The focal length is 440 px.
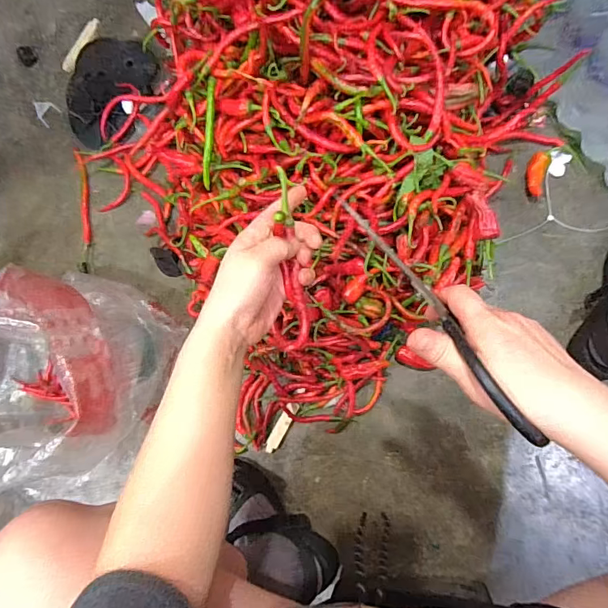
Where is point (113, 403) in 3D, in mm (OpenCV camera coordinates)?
(-260, 137, 603)

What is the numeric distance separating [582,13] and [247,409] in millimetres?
718

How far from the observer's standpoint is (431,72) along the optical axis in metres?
0.554

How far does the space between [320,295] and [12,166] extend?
0.700 metres

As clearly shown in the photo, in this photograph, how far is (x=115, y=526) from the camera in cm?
30.5

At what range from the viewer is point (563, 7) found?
571 millimetres

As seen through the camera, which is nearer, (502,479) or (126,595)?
(126,595)

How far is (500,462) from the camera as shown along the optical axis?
2.141ft

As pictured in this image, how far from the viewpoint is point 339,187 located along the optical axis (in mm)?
592

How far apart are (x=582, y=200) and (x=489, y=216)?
9.40 inches

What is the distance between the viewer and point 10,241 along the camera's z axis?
34.37 inches

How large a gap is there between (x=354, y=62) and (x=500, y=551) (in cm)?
71.3

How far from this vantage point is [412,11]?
545mm

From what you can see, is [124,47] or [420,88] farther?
[124,47]

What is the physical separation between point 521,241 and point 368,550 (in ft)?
1.764

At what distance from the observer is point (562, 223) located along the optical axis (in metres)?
0.678

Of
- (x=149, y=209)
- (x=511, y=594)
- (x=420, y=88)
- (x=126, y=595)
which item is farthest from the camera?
(x=149, y=209)

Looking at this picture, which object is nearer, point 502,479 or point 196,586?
point 196,586

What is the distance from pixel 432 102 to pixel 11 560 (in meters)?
0.625

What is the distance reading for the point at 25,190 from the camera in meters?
0.875

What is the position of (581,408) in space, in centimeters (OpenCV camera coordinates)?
(17.1, 6.4, 26.7)

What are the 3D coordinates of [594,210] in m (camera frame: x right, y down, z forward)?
(0.441, -0.141, 0.671)

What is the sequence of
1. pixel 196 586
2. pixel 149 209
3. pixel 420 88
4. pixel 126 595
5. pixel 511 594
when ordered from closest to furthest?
1. pixel 126 595
2. pixel 196 586
3. pixel 420 88
4. pixel 511 594
5. pixel 149 209
